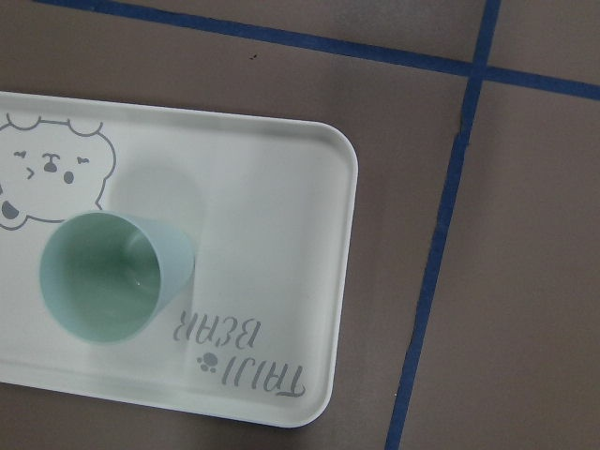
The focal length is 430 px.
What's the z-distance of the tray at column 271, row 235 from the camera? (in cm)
31.9 centimetres
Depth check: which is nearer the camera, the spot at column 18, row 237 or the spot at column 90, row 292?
the spot at column 90, row 292
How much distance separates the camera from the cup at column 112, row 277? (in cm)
31.0 centimetres
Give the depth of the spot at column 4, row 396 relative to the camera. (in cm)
34.4 centimetres
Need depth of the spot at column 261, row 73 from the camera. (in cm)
31.6 centimetres
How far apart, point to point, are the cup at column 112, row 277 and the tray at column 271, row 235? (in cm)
11.7 centimetres
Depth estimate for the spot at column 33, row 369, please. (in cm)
33.9 centimetres
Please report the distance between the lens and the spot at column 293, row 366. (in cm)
32.2 centimetres
